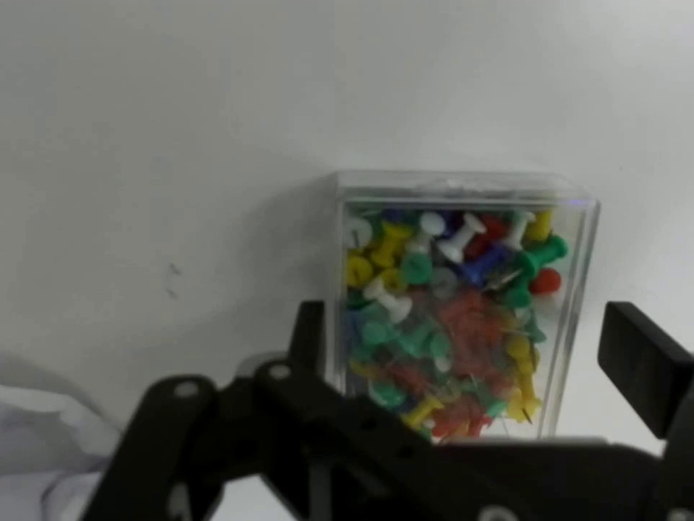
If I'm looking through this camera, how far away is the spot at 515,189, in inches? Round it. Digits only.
6
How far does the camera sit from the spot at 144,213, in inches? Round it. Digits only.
6
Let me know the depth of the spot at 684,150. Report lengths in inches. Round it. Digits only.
6
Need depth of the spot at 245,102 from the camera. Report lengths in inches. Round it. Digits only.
6
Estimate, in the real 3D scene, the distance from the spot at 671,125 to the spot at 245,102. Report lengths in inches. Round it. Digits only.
5
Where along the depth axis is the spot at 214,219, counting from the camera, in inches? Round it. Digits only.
6
